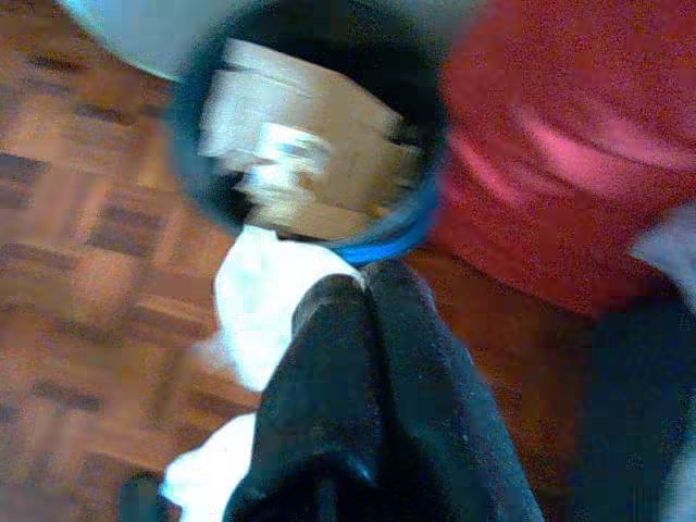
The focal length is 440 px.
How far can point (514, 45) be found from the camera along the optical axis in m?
0.370

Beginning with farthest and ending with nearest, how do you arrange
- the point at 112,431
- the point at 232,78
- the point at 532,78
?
1. the point at 112,431
2. the point at 232,78
3. the point at 532,78

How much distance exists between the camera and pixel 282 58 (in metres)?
0.531

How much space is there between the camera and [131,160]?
808mm

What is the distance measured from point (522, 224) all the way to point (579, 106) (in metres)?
0.191

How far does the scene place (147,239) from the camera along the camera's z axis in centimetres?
76.2

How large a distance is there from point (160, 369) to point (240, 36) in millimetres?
504

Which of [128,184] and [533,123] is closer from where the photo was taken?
[533,123]

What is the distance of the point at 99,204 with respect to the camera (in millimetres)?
792

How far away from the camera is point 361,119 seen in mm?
556

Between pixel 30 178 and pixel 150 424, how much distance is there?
20.25 inches

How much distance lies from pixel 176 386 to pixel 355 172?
434mm

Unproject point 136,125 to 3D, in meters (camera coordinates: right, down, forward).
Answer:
(-0.399, -0.247, 0.821)

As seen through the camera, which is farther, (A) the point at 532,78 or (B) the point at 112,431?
(B) the point at 112,431

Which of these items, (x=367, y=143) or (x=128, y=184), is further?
(x=128, y=184)

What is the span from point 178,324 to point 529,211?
0.548 metres

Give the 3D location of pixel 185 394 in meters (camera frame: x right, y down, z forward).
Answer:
(-0.254, 0.214, 0.679)

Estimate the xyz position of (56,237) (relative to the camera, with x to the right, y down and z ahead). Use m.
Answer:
(-0.527, -0.034, 0.785)

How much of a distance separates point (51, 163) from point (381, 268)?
933 millimetres

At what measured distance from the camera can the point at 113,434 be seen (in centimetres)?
67.5

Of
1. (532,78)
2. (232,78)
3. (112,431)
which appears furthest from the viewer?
(112,431)

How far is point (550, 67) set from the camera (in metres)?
0.350

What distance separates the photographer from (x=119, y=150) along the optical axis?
81.3 centimetres
